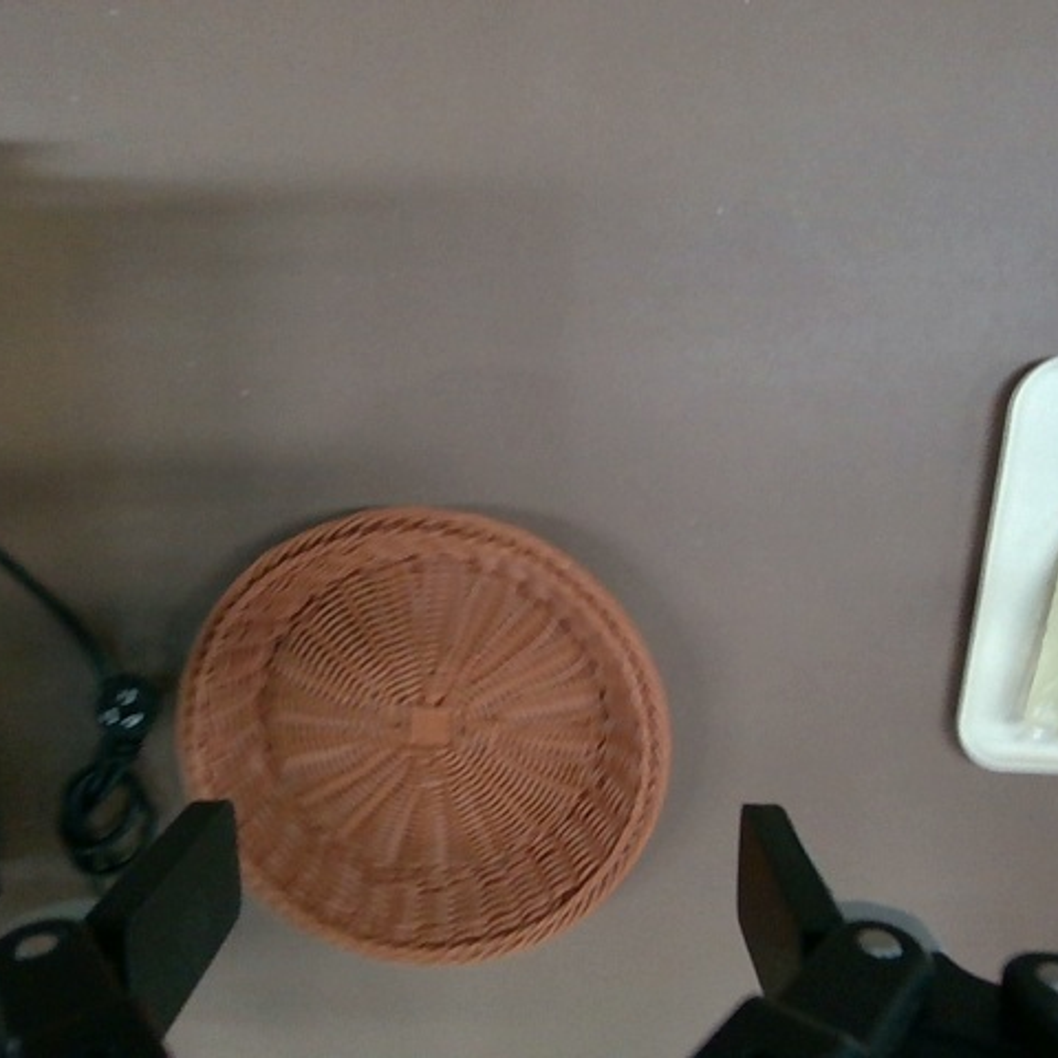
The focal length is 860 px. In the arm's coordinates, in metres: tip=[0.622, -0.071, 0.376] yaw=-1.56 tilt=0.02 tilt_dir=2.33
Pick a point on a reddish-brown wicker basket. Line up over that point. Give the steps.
Reddish-brown wicker basket: pixel (424, 706)
Spot straight below the gripper: (544, 517)
Offset right in the picture ≈ -0.078 m
Offset up in the picture ≈ -0.119 m
Picture right, in the arm's axes = (cos(yaw), sin(yaw)) = (cos(-1.56), sin(-1.56)) = (0.011, -1.000)
Picture up, in the arm's axes = (-sin(yaw), cos(yaw)) = (1.000, 0.011)
Move = offset right * picture right + offset up * picture up = -0.078 * (0.011, -1.000) + (-0.119) * (1.000, 0.011) = (-0.120, 0.077) m
Goal = tip + move = (0.622, -0.071) + (-0.120, 0.077) = (0.502, 0.006) m
Distance to move = sqrt((-0.120)^2 + 0.077^2) = 0.143 m
Lined up to begin with (within 0.02 m)? 0.143 >= 0.02, so no
